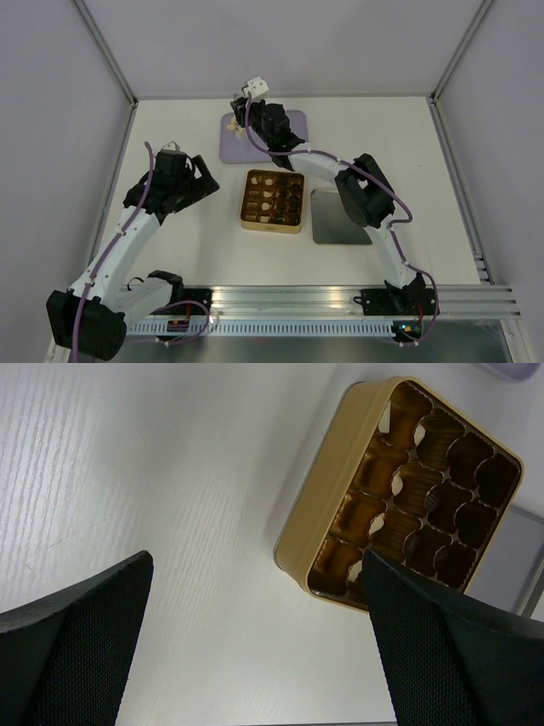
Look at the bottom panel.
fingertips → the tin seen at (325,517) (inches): 5.2
